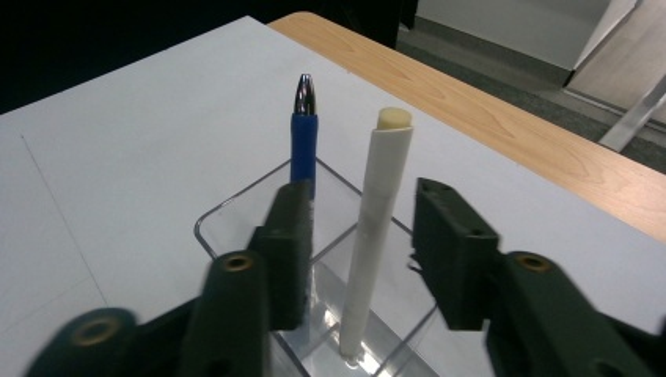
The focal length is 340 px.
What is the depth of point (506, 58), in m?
1.532
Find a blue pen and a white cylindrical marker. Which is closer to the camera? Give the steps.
Blue pen: at (303, 117), depth ≈ 14.1 cm
White cylindrical marker: at (391, 135), depth ≈ 10.1 cm
Compare the depths: 10.1 < 14.1
Closer to the camera: white cylindrical marker
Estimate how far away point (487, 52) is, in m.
1.580
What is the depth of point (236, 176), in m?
0.287
